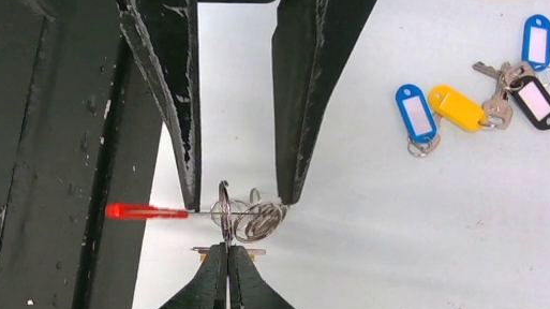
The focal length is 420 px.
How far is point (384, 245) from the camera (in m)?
0.32
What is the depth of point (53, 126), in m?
0.31
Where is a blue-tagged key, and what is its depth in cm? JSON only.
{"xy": [538, 26], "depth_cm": 33.6}
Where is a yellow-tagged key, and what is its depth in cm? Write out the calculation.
Pixel: (449, 103)
Edge pixels: (431, 92), (479, 122)
Span in pixels = sqrt((479 - 431)^2 + (122 - 92)^2) = 57 px
Actual span ≈ 4.4 cm
Distance = focal length * actual span / span in pixels = 420 * 4.4 / 57 = 32.4 cm
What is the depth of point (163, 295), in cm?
31.2
